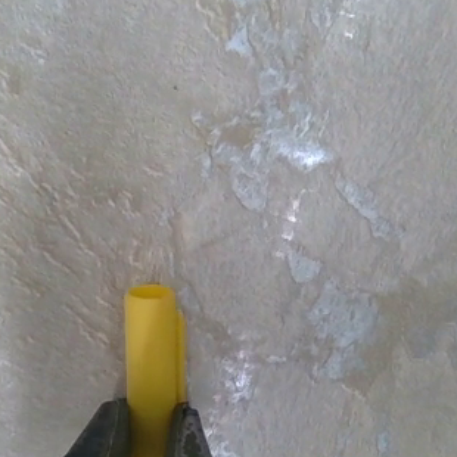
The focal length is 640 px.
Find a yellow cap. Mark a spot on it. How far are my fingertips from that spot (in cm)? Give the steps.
Where the fingertips would meet: pixel (151, 420), depth ≈ 14.8 cm
Yellow cap: pixel (151, 310), depth ≈ 14.1 cm
Ahead = object depth − fingertip depth = 14.1 − 14.8 = -0.7 cm
Right of the fingertips ≈ 0.0 cm
Down from the fingertips ≈ -2.6 cm
Total distance = √(ahead² + right² + down²) = √((-0.7)² + 0.0² + (-2.6)²) = 2.7 cm
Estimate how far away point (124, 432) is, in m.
0.13
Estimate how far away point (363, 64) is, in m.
0.14
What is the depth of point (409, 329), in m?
0.16
